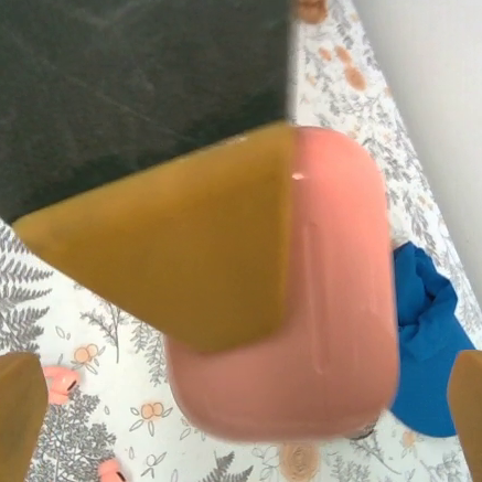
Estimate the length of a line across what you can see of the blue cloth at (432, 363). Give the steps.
True size ≈ 16.9 cm
Edge pixels: (431, 436), (435, 266)
Apparent size = √((435 - 431)² + (436 - 266)²) = 170 px
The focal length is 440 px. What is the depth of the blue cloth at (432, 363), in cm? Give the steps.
Depth = focal length × true size / apparent size = 440 × 16.9 / 170 = 43.7 cm
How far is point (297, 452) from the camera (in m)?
0.355
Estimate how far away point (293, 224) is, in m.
0.073
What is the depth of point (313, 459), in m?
0.360
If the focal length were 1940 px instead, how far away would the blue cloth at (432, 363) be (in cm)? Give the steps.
Depth = focal length × true size / apparent size = 1940 × 16.9 / 170 = 192.9 cm
